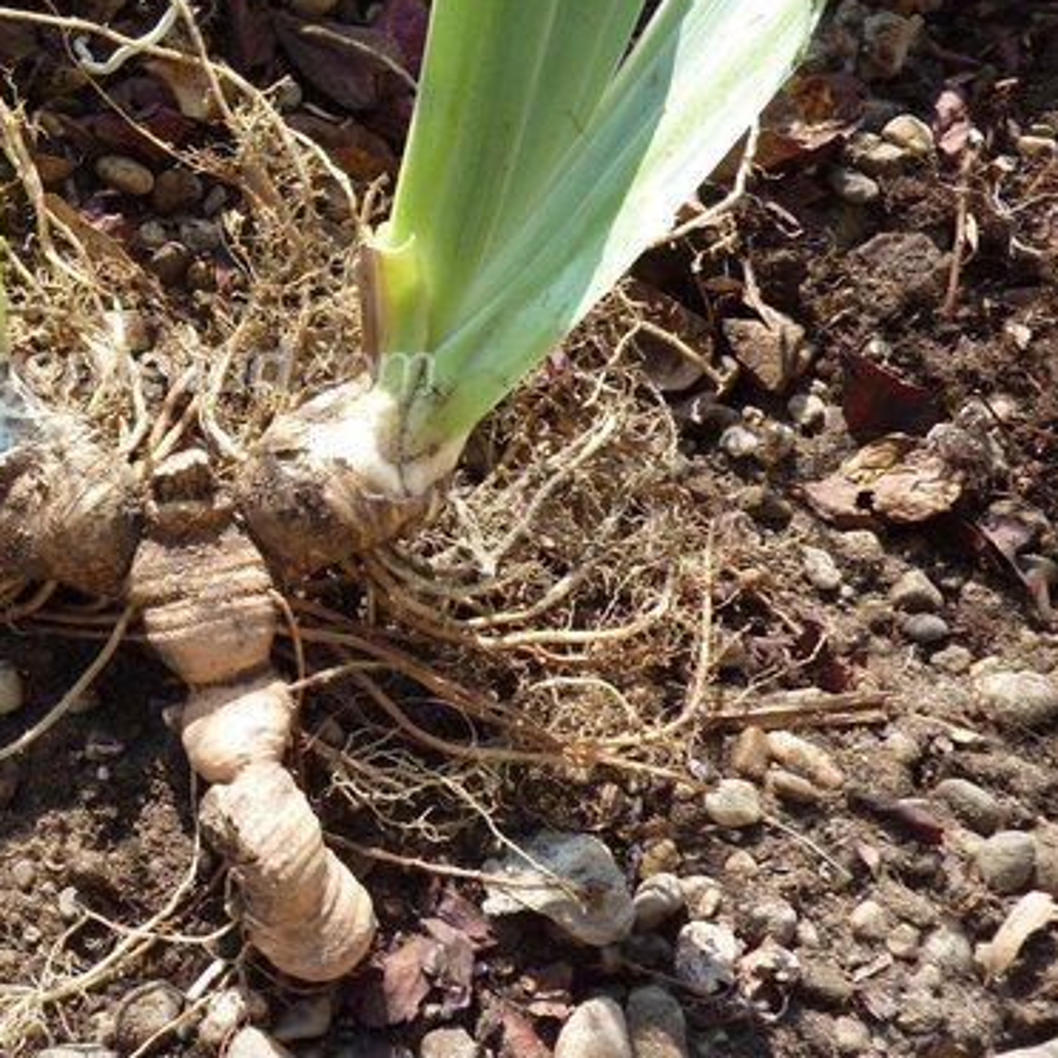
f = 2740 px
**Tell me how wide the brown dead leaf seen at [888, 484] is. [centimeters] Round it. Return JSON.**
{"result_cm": 2}

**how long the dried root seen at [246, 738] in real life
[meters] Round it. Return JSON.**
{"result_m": 0.10}

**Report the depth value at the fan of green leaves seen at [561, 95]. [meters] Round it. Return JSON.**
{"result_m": 0.59}

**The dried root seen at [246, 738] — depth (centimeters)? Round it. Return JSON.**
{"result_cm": 58}

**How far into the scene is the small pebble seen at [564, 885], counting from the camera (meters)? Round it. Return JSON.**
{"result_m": 0.58}

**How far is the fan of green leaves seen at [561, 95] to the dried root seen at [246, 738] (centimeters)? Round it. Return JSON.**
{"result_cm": 15}

